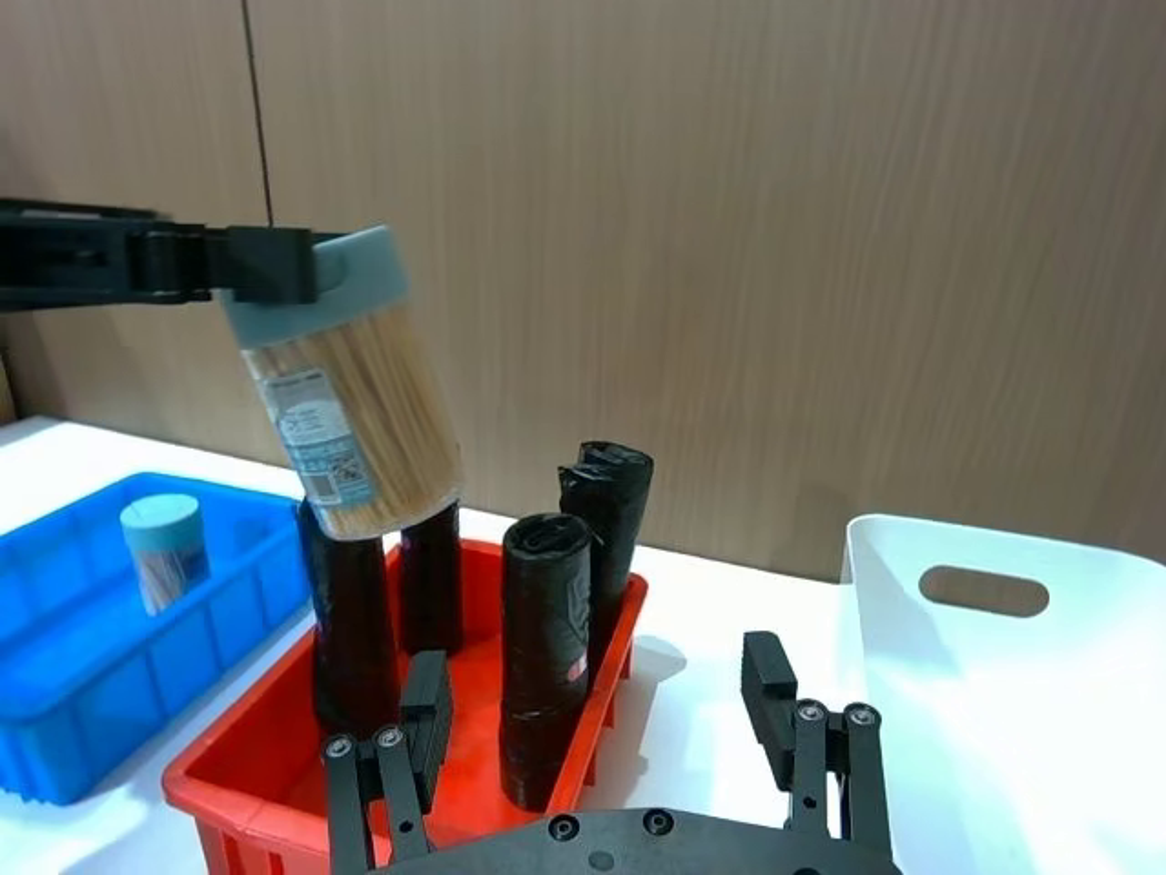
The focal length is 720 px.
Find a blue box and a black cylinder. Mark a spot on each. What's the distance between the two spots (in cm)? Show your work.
Blue box: at (99, 673), depth ≈ 37.2 cm
Black cylinder: at (549, 545), depth ≈ 34.0 cm
Difference in the image plane ≈ 24.8 cm
Depth difference = 37.2 - 34.0 = 3.2 cm
Total distance = √(difference in the image plane² + depth difference²) = √(24.8² + 3.2²) = 25.0 cm
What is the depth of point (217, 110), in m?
0.648
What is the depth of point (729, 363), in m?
0.578
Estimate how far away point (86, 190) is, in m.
0.726
